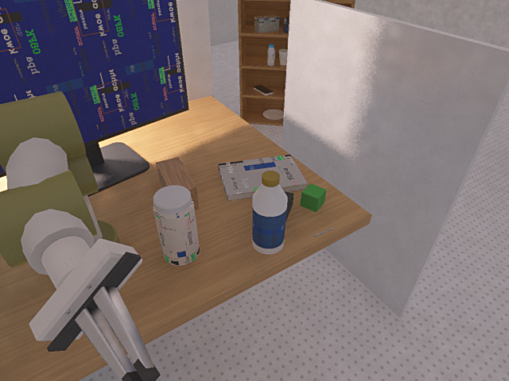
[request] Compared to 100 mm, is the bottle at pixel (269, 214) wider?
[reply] No
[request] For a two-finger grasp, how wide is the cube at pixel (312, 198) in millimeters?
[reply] 55 mm
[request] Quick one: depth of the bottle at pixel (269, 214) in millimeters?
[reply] 609 mm
